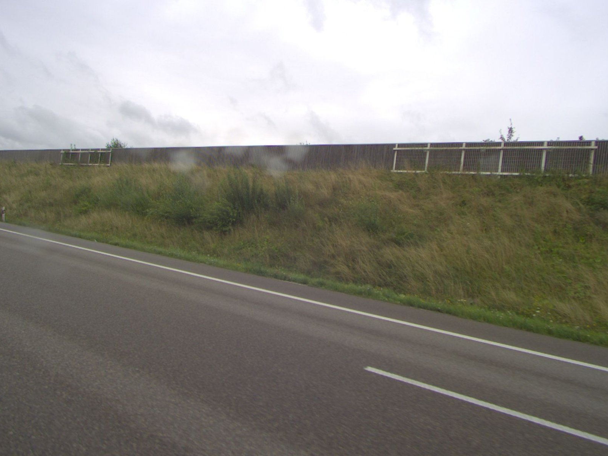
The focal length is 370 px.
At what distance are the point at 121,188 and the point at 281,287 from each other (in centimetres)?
2388

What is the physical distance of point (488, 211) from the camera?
60.4 ft

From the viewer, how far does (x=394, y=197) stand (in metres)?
20.9

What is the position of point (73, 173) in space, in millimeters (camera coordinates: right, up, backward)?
(-24986, 5693, -39932)

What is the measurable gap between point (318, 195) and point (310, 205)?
29.7 inches

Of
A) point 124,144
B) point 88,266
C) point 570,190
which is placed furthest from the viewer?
point 124,144

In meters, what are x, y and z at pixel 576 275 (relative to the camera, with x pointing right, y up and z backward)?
(9.87, -1.67, -13.91)

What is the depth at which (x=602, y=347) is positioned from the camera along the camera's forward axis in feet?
29.2

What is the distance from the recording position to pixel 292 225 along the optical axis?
20.7m

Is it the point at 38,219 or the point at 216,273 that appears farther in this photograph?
the point at 38,219

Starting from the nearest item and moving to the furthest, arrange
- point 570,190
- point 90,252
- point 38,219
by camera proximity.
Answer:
point 90,252
point 570,190
point 38,219

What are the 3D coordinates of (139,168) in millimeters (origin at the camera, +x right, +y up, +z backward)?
(-15958, 5588, -36001)

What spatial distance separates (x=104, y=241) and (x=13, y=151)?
4619 cm

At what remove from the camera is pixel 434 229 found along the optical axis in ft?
60.7

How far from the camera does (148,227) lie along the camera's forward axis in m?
23.9

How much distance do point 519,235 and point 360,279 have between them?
23.8 ft

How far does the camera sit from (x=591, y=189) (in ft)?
60.7

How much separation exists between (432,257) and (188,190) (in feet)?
55.5

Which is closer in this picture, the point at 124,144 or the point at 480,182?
the point at 480,182

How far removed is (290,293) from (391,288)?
5.84 meters

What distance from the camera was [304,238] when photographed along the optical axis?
19.4m

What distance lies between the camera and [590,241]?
15.6 m

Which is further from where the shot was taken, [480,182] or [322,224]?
[480,182]
